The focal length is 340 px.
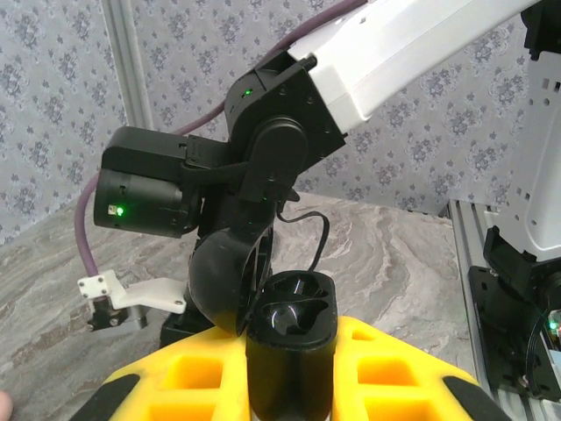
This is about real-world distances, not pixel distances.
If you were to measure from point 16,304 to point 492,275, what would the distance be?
2.199ft

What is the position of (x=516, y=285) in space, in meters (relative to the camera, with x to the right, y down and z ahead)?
(0.250, 0.078, 0.358)

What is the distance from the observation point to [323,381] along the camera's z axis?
0.066 meters

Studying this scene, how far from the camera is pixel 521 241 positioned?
0.337 m

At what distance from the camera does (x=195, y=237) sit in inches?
23.09

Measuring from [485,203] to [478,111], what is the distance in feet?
0.631

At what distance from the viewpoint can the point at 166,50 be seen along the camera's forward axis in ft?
2.404

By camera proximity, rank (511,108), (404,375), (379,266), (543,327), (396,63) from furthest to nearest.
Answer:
(511,108)
(379,266)
(543,327)
(396,63)
(404,375)

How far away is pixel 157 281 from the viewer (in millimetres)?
254

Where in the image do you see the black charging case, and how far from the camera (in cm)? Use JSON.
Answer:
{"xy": [291, 338], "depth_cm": 6.5}

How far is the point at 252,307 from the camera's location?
0.073 m

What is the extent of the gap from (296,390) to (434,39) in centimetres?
20.8

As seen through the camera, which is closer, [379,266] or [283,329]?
[283,329]

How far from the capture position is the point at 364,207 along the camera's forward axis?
67.3cm

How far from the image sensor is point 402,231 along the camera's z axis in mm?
613

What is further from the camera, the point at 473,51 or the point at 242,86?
the point at 473,51

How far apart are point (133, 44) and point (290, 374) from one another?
844 millimetres

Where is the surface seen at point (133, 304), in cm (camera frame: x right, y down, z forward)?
(-10.2, 6.6, 24.0)
